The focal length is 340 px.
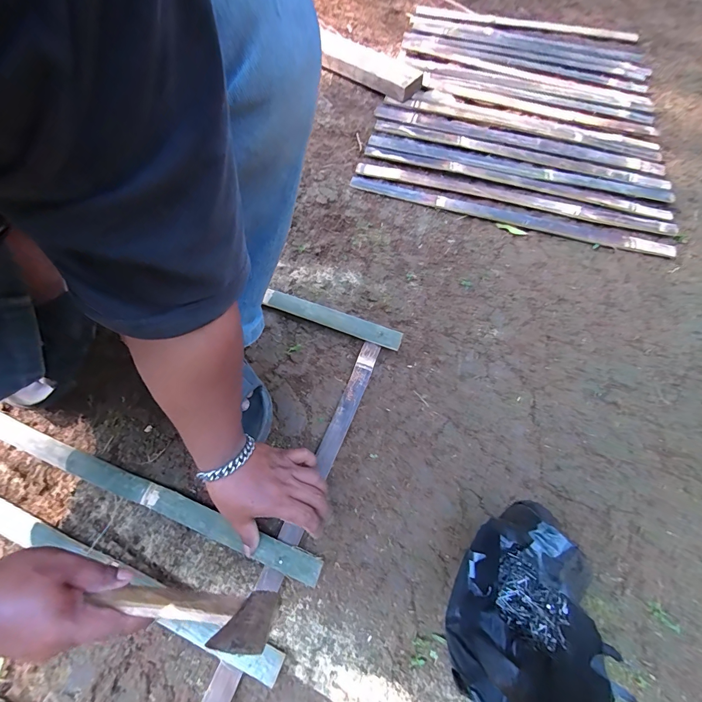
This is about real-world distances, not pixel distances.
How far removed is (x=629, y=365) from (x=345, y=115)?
79.8 centimetres

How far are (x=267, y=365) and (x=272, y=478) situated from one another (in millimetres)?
197

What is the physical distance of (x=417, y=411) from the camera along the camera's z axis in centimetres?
52.8

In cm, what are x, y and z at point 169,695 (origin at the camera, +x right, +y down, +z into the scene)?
(-20.2, 38.4, 38.1)

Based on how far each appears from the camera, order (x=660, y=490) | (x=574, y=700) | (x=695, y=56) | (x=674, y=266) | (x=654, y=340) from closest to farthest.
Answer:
(x=574, y=700) < (x=660, y=490) < (x=654, y=340) < (x=674, y=266) < (x=695, y=56)

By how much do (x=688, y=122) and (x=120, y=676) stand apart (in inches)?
58.74

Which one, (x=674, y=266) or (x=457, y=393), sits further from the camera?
(x=674, y=266)

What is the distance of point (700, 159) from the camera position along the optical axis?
787 mm

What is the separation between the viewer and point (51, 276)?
17.79 inches

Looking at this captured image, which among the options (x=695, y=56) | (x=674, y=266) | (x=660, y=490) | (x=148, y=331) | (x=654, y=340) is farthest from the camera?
(x=695, y=56)

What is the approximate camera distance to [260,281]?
0.387 metres

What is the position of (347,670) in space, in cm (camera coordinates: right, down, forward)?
(-0.4, 36.9, 39.5)

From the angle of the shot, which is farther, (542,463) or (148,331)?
(542,463)

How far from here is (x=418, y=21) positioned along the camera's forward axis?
1.021 meters

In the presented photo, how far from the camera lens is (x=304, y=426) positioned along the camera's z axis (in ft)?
1.662

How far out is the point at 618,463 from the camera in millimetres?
506

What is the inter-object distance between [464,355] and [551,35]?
1.052 m

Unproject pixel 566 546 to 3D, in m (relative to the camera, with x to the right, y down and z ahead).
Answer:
(0.162, 0.147, 0.258)

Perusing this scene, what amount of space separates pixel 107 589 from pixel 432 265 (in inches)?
24.85

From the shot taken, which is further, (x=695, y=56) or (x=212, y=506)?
(x=695, y=56)

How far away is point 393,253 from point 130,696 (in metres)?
0.711

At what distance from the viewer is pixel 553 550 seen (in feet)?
0.850

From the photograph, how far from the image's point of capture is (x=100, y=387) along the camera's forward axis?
0.515 metres
